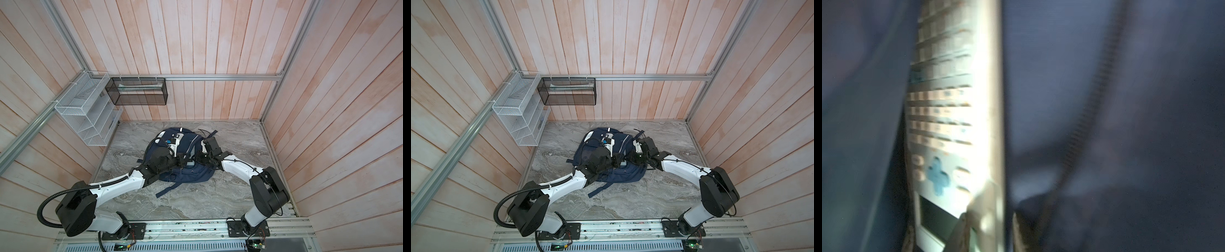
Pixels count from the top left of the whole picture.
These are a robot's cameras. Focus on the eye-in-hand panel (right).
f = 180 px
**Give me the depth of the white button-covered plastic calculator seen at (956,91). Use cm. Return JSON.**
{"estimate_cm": 9.9}

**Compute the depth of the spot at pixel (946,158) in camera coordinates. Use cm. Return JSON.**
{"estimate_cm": 10.8}

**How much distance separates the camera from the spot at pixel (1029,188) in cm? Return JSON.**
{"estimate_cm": 10.1}

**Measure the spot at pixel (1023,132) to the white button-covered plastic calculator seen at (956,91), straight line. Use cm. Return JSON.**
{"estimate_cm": 4.3}

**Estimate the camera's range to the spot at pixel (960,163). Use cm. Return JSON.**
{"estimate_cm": 10.4}

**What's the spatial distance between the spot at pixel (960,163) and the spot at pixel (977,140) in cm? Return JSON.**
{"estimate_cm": 2.0}

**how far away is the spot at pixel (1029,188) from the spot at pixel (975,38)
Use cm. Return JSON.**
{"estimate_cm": 7.9}

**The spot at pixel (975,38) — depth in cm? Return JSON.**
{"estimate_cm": 9.0}

